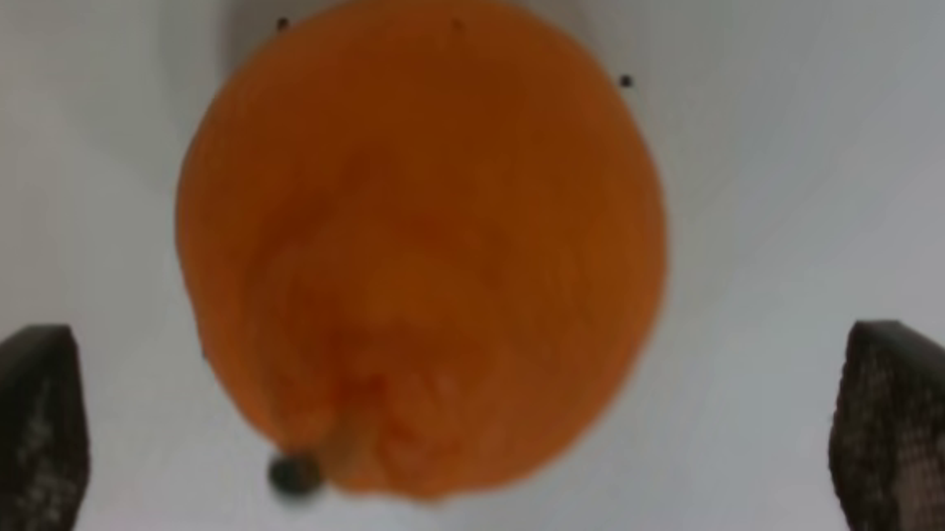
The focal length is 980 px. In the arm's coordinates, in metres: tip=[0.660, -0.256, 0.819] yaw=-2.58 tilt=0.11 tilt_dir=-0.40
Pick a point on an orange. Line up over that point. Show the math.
Orange: at (421, 218)
Spot straight below the gripper: (460, 356)
Offset right in the image ≈ -0.006 m
Offset up in the image ≈ 0.015 m
Image right, in the arm's axes = (cos(yaw), sin(yaw)) = (cos(-2.58), sin(-2.58)) = (-0.846, -0.533)
Image up, in the arm's axes = (-sin(yaw), cos(yaw)) = (0.533, -0.846)
Move = offset right × image right + offset up × image up = -0.006 × (-0.846, -0.533) + 0.015 × (0.533, -0.846) = (0.013, -0.009) m
New position = tip + move = (0.660, -0.256) + (0.013, -0.009) = (0.673, -0.265) m
Length of the move = √(0.013² + (-0.009)²) = 0.016 m
Already lined up (within 0.02 m)? 0.016 < 0.02, so yes
